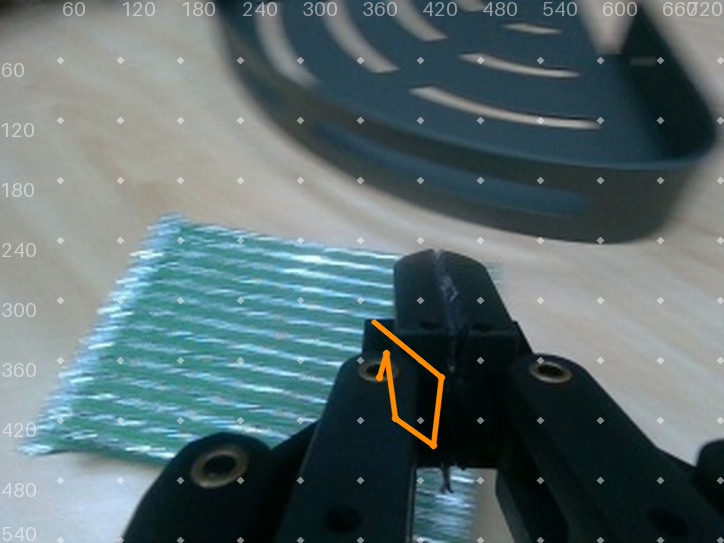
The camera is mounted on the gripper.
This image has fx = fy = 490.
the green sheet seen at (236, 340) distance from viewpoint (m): 0.178
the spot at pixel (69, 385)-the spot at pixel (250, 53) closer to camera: spot at pixel (69, 385)
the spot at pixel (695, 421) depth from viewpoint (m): 0.149
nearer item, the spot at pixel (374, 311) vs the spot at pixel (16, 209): spot at pixel (374, 311)
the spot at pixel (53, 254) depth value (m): 0.206
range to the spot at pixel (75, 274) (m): 0.200
